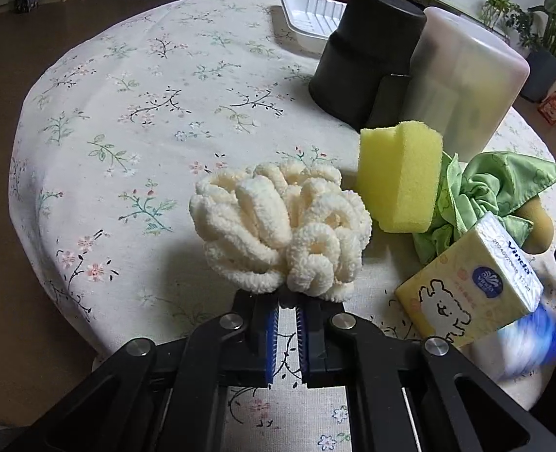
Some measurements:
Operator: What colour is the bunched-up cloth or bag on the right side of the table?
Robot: Green
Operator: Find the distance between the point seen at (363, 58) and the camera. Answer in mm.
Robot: ~205 millimetres
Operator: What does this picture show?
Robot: A gripper is at a loopy, fluffy scrubber above a table with a floral cloth, with several other items off to the right.
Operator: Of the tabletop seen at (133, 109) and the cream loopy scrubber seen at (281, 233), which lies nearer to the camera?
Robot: the cream loopy scrubber
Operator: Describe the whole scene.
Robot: A black gripper reaches in from the bottom of the view towards a cream, loopy scrubber over a table with a flower-patterned covering. To the right are a yellow sponge, a crumpled green item, a small printed pack and something blue and white. Behind them stand a black container and a pale translucent one, with a white tray at the top and some plants in the upper right corner.
